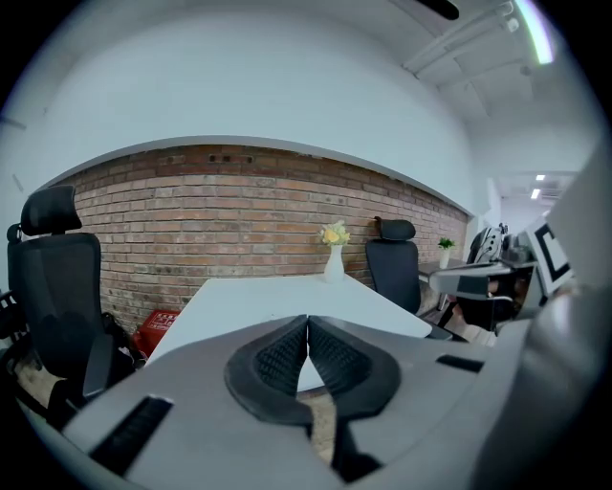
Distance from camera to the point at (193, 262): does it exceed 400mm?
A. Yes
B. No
A.
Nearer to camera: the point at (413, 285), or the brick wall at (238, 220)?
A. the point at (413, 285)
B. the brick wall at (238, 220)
B.
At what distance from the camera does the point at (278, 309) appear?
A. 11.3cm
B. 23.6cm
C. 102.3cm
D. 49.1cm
D.
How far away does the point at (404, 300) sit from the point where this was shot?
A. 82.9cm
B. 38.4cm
A.
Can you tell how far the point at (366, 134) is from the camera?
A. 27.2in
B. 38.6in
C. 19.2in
A.
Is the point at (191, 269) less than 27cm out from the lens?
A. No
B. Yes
A.
